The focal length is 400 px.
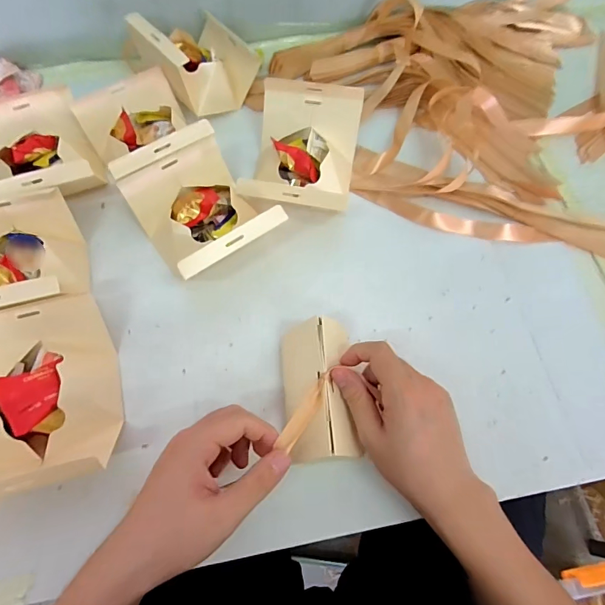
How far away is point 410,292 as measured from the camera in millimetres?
469

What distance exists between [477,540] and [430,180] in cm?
39.8

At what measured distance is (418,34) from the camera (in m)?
0.594

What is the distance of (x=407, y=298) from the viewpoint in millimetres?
465

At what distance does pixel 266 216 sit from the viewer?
42.5 centimetres

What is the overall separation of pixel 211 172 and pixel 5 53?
399mm

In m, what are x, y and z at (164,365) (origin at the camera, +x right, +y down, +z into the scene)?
(-0.147, 0.067, 0.428)

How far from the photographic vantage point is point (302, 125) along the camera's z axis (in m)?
0.523

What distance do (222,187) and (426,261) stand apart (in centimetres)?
26.1

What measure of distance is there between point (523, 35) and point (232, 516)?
752 millimetres

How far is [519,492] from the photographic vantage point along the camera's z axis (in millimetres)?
380

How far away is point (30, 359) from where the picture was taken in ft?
1.325

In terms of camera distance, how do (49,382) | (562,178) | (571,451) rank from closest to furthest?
1. (49,382)
2. (571,451)
3. (562,178)

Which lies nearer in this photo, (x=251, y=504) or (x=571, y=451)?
(x=251, y=504)

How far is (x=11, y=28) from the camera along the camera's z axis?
0.577 meters

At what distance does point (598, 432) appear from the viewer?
0.410 meters

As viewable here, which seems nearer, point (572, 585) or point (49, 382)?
point (49, 382)

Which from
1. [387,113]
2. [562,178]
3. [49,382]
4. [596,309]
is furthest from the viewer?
[387,113]

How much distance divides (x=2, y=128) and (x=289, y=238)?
0.384 m

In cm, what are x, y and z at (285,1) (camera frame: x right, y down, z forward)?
(-2.4, -44.1, 58.7)

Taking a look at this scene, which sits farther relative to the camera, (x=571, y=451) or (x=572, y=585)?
(x=572, y=585)

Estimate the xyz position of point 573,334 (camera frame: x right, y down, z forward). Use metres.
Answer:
(0.303, 0.036, 0.448)

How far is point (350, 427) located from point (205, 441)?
127mm
